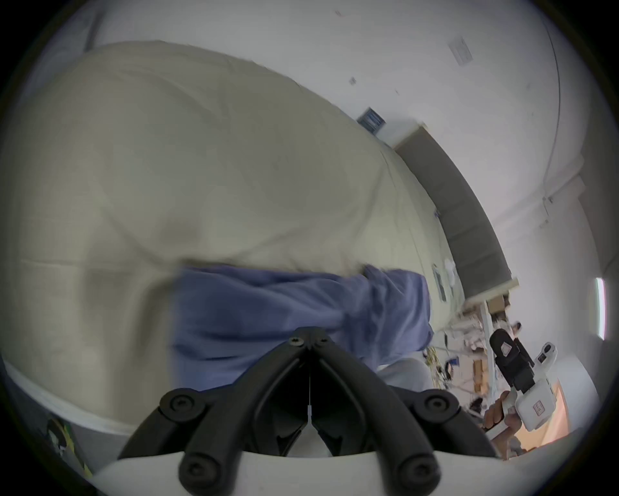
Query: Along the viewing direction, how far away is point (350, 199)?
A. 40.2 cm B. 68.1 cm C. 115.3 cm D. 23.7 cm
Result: A
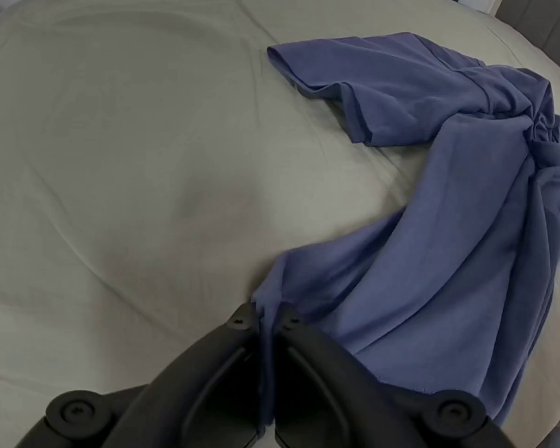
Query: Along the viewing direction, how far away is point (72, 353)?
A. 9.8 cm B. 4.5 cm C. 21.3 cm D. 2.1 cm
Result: A
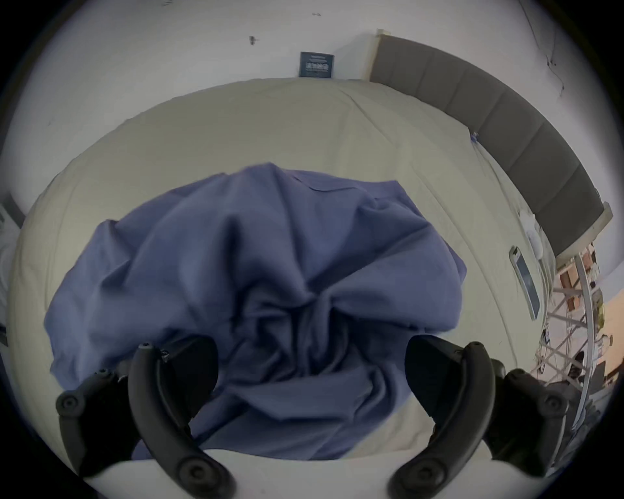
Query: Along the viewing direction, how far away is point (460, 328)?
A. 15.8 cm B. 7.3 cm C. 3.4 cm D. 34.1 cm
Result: A
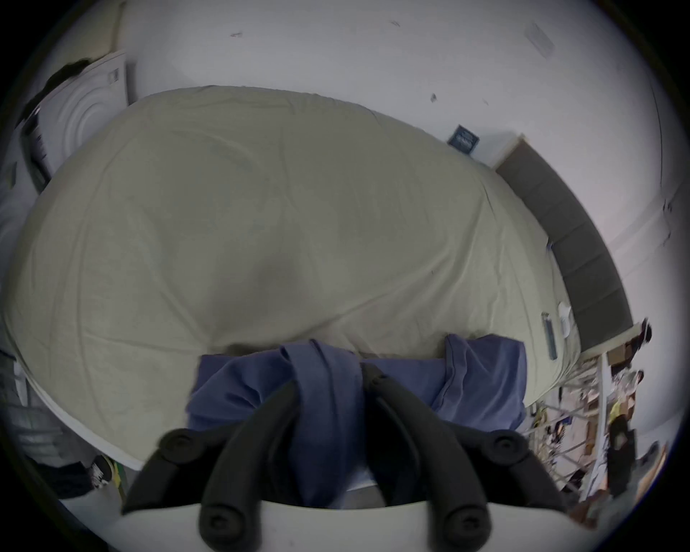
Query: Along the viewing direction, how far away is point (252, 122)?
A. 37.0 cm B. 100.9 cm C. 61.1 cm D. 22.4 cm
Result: A
